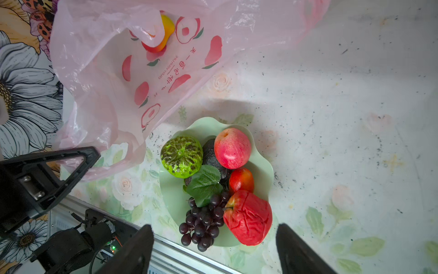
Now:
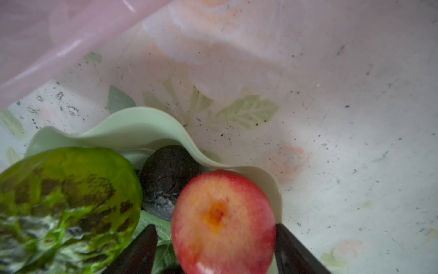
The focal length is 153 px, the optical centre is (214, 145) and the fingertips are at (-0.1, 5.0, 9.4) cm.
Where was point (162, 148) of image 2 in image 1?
[208, 139]
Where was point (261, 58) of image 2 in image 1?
[241, 101]
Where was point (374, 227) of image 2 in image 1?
[343, 169]
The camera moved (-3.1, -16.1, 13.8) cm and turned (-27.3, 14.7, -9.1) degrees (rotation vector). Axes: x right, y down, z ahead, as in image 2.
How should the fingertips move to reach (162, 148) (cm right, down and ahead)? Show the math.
Match in image 1: (208, 139)
Lens distortion: small
With the camera's turn undone = (208, 139) rotated by (27.3, -14.7, 9.1) degrees = (171, 51)
Disparity in y = 51 − 148 = -97 px
Pixels from centre = 51 − 145 = -94 px
Depth = (focal length × move down − pixels from centre × move ahead) / disparity = (153 × (-16.1) − (-94) × 13.8) / (-97) = (-2463.3 − (-1297.2)) / (-97) = -1166.1 / (-97) = 12.0 cm
Right of the camera = (x − centre x) × depth / focal length = (162 − 214) × 12.0 / 153 = -4.1 cm
Down from the camera = (y − centre y) × depth / focal length = (148 − 145) × 12.0 / 153 = 0.2 cm
From the fingertips = (right, down, depth) − fingertips = (-4.1, 0.2, 12.0) − (-0.1, 5.0, 9.4) = (-4.0, -4.8, 2.6) cm
Between the fingers? no
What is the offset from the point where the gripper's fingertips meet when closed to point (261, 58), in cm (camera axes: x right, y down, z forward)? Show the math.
Match in image 1: (241, 101)
Lens distortion: small, but non-square pixels can throw off triangulation
Depth by eye ≈ 11.6 cm
Right of the camera ≈ 3.5 cm
Down from the camera ≈ -6.2 cm
From the fingertips = (right, down, depth) − fingertips = (3.5, -6.2, 11.6) − (-0.1, 5.0, 9.4) = (3.6, -11.2, 2.2) cm
Between the fingers? no
